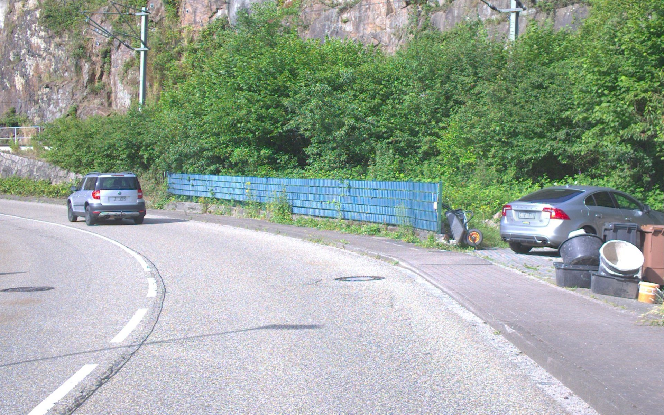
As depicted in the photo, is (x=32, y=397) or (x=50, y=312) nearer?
(x=32, y=397)

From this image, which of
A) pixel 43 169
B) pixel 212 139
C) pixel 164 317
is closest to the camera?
pixel 164 317

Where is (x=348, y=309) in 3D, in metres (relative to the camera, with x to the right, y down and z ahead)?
(0.22, 1.27, 14.30)

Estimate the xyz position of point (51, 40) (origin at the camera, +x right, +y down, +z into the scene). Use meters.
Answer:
(-16.47, -9.54, 69.97)

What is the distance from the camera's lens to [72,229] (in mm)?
34208

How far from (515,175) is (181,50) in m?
34.0

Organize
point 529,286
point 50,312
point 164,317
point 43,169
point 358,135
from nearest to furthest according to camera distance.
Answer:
point 164,317
point 50,312
point 529,286
point 358,135
point 43,169

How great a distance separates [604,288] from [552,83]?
1820cm

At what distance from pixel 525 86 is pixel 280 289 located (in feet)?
65.0

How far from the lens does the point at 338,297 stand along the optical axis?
1573cm

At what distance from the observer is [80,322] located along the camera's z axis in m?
13.5

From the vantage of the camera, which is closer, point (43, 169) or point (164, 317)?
point (164, 317)

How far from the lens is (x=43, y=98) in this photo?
229 ft

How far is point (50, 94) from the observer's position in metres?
69.9

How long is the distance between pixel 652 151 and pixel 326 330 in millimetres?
19130

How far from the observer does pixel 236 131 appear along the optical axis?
138 ft

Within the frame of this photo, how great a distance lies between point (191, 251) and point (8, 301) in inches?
340

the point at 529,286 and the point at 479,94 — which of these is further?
the point at 479,94

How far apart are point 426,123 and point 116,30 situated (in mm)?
34758

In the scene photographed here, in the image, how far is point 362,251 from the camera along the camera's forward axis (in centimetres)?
2439

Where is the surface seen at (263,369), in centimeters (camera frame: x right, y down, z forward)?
(-55, 137, 985)

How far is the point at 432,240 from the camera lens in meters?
25.4

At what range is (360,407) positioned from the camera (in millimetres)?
8235
